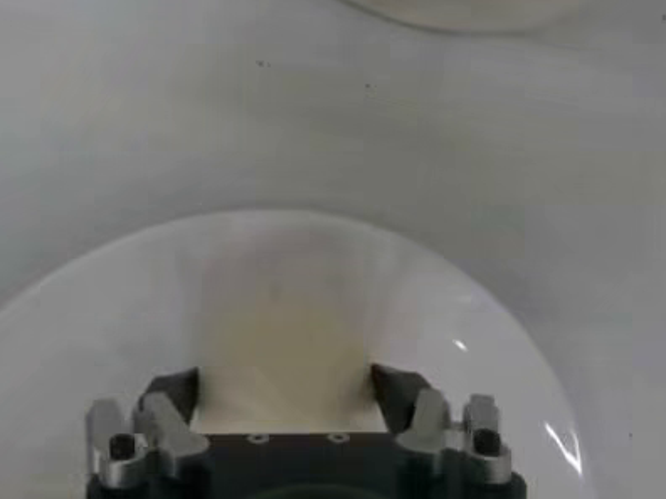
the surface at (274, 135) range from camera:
9.6 in
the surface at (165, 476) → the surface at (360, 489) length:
2.1 in
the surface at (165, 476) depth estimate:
5.8 in
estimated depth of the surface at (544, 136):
11.6 in
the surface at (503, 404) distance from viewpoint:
10.2 in
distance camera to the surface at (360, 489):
5.5 in
